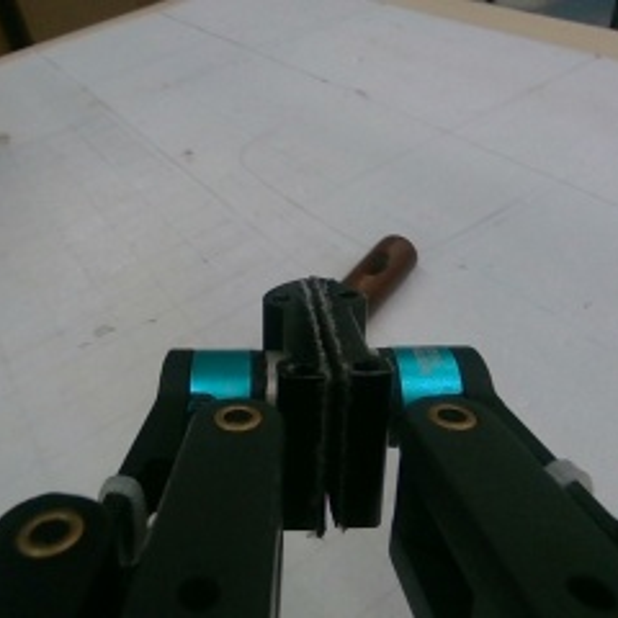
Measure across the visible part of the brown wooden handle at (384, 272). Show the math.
Actual span ~ 1.6 cm
Edge pixels: (367, 257), (397, 285)
Span in the image = sqrt((397 - 367)**2 + (285 - 257)**2) = 41 px
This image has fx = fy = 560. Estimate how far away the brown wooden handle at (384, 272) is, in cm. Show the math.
Distance = focal length * actual span / span in the image = 560 * 1.6 / 41 = 21.9 cm
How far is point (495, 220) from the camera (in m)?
0.25
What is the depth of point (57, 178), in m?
0.34
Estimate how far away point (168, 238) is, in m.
0.28
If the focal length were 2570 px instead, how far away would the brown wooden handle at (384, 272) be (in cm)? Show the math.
Distance = focal length * actual span / span in the image = 2570 * 1.6 / 41 = 100.3 cm
